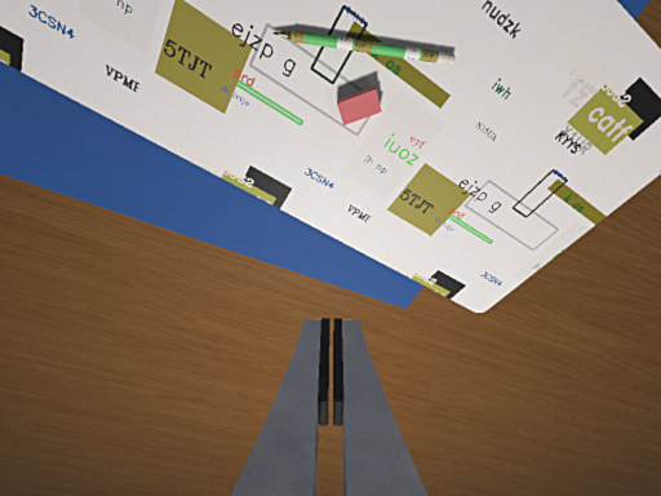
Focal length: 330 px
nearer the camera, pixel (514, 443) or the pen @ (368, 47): the pen @ (368, 47)
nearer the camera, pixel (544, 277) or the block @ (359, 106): the block @ (359, 106)
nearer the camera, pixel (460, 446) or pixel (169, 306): pixel (169, 306)
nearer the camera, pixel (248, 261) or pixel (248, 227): pixel (248, 227)
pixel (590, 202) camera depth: 0.3 metres
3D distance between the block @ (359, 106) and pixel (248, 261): 1.1 metres
